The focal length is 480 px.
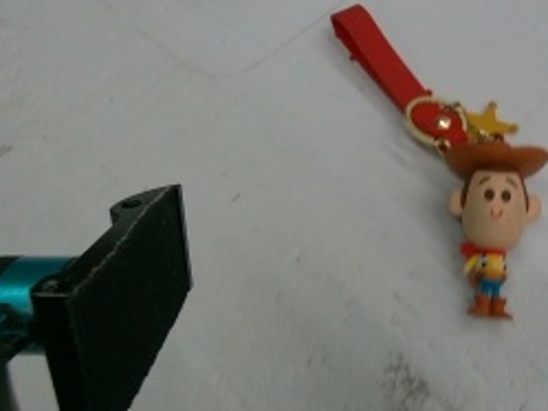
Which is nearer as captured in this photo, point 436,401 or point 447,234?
point 436,401

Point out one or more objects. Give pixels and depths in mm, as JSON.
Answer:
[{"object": "cowboy keychain", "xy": [489, 218], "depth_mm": 179}]

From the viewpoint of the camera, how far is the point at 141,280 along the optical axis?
0.085 metres

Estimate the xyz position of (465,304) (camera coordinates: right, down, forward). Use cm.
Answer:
(7.7, 4.0, 18.5)

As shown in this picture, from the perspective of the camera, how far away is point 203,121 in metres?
0.244

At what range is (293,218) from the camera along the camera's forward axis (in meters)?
0.209

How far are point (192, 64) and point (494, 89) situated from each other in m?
0.161

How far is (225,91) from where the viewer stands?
0.252 m

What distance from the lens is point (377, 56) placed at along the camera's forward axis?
0.785ft

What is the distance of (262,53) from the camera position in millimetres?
262

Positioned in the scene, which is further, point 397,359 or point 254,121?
point 254,121

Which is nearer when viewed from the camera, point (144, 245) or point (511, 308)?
point (144, 245)

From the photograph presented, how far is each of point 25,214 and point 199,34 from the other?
0.435ft

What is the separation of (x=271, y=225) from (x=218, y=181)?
3.5 centimetres

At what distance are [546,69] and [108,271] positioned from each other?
0.808 ft

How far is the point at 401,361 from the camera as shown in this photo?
7.03 inches

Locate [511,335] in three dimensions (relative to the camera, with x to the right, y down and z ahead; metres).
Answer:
(0.092, 0.050, 0.177)

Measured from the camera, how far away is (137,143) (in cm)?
24.3
